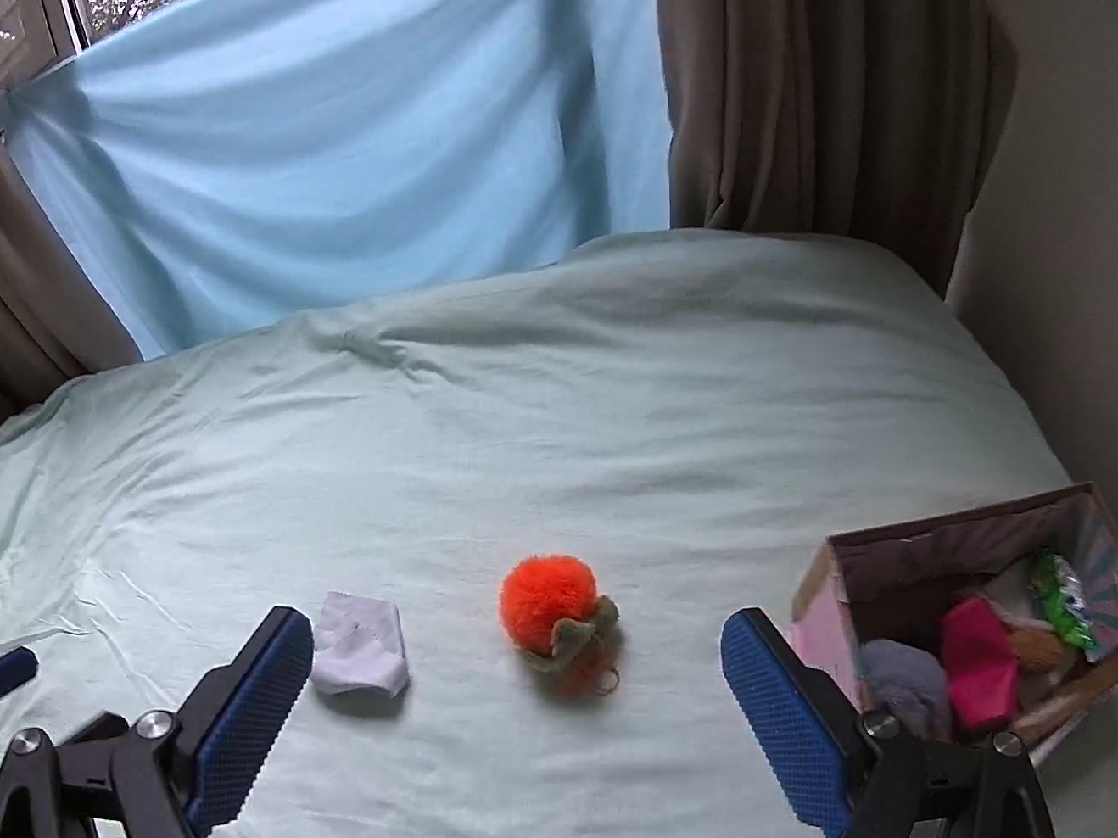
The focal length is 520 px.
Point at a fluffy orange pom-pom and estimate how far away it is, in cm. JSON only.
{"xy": [546, 589], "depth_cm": 34.1}
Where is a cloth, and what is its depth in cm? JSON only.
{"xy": [358, 639], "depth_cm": 39.3}
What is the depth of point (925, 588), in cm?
31.3
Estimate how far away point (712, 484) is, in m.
0.432
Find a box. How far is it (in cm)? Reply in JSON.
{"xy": [886, 581], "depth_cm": 30.6}
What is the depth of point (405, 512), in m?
0.476
